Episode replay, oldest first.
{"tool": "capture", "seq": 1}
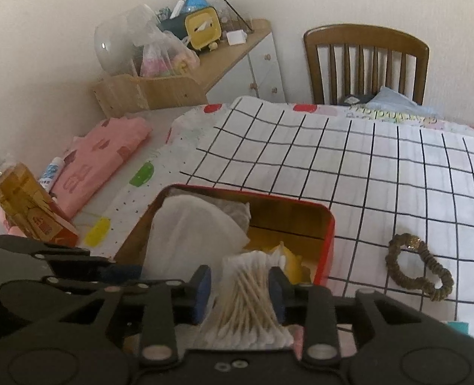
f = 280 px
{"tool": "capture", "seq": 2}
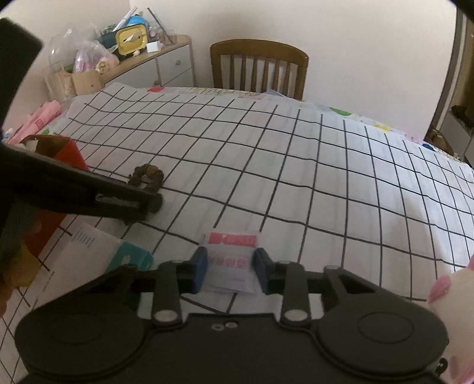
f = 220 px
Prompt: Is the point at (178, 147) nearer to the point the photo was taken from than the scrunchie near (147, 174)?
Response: No

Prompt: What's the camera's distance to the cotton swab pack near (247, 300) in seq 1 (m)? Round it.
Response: 0.17

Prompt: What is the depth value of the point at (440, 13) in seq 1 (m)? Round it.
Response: 0.63

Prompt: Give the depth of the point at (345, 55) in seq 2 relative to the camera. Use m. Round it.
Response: 0.72

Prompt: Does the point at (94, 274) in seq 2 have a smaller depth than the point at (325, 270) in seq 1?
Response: Yes

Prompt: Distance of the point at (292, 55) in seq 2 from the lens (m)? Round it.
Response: 0.69

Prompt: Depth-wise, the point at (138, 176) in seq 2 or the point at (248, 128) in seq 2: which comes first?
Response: point at (138, 176) in seq 2

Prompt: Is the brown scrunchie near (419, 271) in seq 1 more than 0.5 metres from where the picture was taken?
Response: No

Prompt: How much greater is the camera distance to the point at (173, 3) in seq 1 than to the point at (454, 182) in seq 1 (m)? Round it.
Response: 0.64

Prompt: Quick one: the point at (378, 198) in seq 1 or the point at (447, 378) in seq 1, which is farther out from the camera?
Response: point at (378, 198) in seq 1

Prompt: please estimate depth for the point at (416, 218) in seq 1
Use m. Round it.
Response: 0.26

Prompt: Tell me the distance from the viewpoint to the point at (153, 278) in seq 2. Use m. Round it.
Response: 0.08

